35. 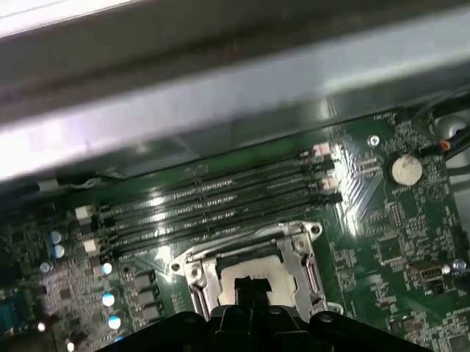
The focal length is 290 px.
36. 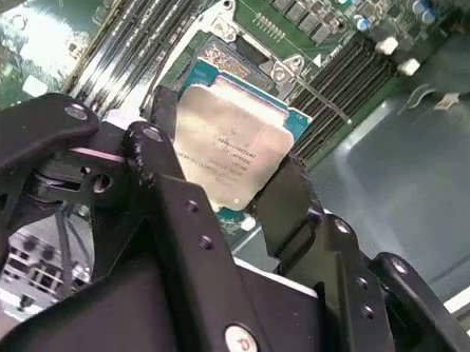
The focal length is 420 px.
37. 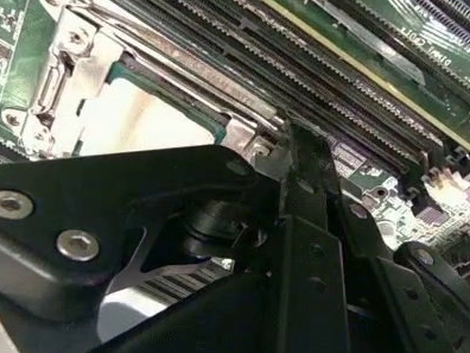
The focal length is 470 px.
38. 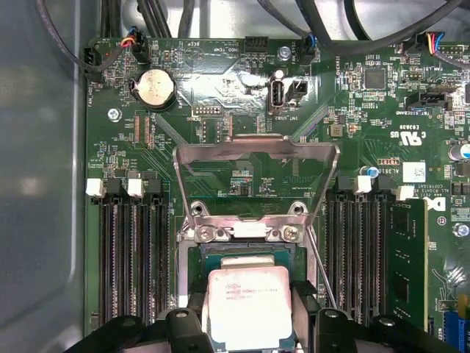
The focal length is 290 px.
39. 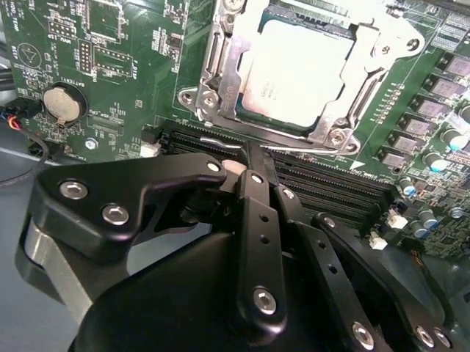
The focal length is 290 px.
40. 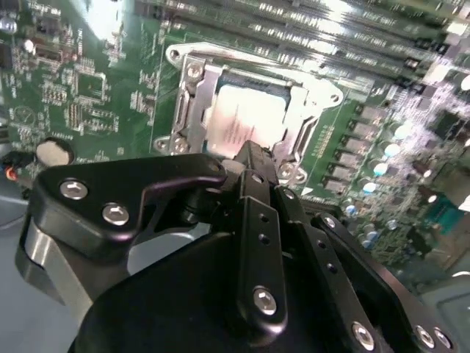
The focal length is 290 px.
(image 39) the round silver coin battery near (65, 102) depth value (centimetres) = 15.9
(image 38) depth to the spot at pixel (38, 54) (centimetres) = 12.5
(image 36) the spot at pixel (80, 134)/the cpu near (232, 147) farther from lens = cpu near (232, 147)
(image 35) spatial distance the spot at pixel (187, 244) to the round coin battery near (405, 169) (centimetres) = 15.1
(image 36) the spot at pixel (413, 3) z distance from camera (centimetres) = 25.0
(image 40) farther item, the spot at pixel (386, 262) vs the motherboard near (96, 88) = spot at pixel (386, 262)
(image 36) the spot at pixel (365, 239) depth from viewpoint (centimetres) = 23.1
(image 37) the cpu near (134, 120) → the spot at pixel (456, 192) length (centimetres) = 10.8
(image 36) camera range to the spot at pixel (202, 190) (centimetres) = 9.3
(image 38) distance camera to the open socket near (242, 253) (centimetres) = 15.7
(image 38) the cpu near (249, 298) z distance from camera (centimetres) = 14.9
